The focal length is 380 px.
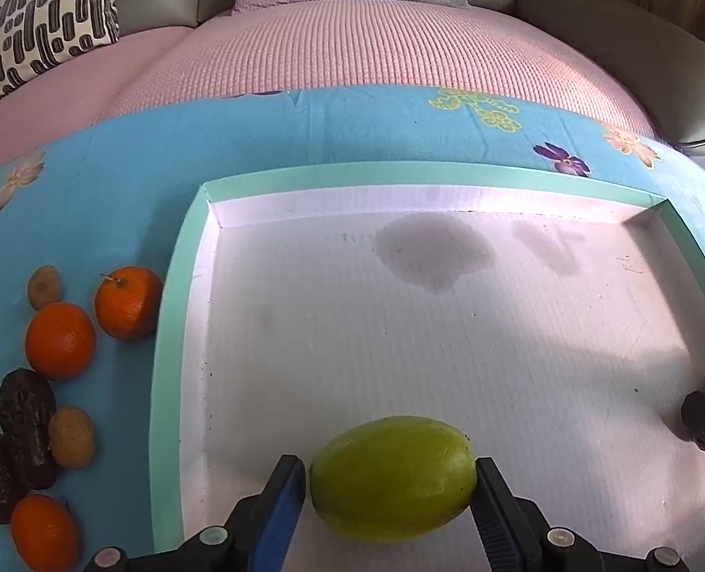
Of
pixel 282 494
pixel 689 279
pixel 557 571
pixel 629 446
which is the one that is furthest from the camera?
pixel 689 279

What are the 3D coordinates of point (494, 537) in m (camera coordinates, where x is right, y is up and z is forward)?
(0.036, -0.062, 0.074)

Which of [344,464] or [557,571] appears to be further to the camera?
[344,464]

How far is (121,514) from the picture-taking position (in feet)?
0.367

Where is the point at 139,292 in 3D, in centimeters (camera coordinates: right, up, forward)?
(-9.6, 0.2, 15.2)

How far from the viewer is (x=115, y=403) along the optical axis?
14.1 centimetres

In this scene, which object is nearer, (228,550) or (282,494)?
(228,550)

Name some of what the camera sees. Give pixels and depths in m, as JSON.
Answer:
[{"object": "blue floral cloth", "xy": [88, 191], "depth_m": 0.229}, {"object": "fruit", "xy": [393, 495], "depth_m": 0.090}, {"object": "shallow white tray", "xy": [498, 323], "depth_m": 0.162}]

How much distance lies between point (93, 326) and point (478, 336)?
18.6 centimetres

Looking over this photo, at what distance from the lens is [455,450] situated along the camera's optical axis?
0.098m

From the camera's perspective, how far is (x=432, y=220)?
19.9 centimetres

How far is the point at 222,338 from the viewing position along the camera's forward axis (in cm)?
15.7

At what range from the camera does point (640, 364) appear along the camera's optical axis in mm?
151

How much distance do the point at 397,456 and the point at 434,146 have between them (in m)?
0.211

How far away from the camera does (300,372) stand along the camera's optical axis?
0.484ft

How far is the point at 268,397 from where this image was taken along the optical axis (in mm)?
142

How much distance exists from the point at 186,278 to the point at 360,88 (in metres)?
0.235

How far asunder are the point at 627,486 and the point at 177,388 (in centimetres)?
19.4
